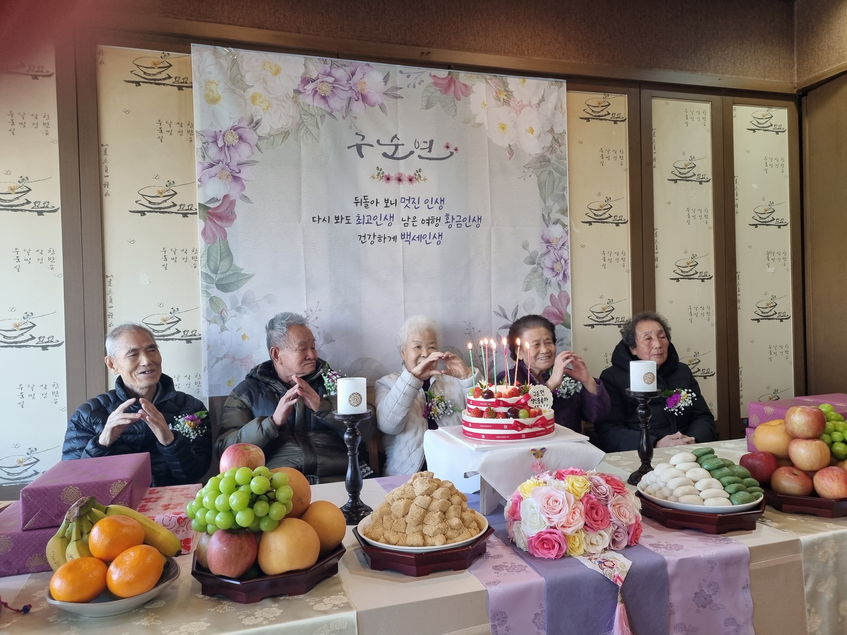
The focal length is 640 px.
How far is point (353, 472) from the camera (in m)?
1.466
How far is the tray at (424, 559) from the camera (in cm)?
127.9
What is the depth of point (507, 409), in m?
1.636
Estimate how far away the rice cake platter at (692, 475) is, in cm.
147.4
